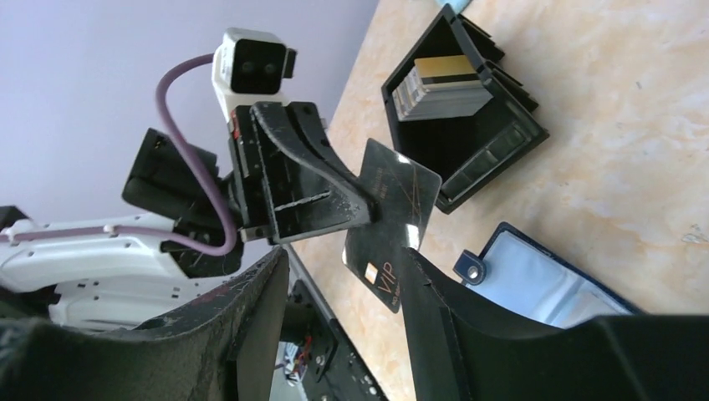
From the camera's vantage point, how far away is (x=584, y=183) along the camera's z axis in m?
0.278

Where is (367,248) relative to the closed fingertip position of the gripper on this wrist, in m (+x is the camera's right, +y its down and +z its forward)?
(0.011, 0.006, 0.064)

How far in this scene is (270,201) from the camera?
0.247 metres

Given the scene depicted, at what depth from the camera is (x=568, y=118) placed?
30.5cm

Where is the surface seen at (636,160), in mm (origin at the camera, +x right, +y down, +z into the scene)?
(198, -30, 251)

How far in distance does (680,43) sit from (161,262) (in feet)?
1.534

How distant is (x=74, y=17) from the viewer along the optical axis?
23.82 inches

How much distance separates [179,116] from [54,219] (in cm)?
30.3

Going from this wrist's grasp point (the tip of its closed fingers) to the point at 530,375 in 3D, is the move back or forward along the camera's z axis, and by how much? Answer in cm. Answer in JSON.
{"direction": "back", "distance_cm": 10.0}

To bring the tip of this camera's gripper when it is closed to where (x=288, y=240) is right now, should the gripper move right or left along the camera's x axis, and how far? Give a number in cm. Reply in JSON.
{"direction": "left", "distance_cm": 4.0}

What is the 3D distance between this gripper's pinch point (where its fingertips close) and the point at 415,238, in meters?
0.047

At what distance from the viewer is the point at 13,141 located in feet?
2.028

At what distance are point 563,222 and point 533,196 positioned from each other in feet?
0.125

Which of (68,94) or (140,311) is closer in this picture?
(140,311)

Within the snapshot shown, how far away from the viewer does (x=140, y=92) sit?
26.47 inches

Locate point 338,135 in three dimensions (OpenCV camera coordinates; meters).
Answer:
(-0.033, -0.135, 0.727)

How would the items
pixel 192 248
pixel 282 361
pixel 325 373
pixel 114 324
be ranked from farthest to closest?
pixel 282 361 → pixel 325 373 → pixel 114 324 → pixel 192 248

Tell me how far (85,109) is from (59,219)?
0.218 meters

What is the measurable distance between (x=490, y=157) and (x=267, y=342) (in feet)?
0.872

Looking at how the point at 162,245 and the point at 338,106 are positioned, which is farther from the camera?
the point at 338,106

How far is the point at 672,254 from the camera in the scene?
0.720 feet

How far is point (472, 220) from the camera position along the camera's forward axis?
364 mm

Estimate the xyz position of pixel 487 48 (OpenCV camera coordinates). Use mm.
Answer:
(134, -157, 363)

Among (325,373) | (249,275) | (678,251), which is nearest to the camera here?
(249,275)

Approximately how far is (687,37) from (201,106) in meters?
0.719

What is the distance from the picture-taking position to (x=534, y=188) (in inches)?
12.37

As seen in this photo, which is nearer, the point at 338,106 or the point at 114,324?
the point at 114,324
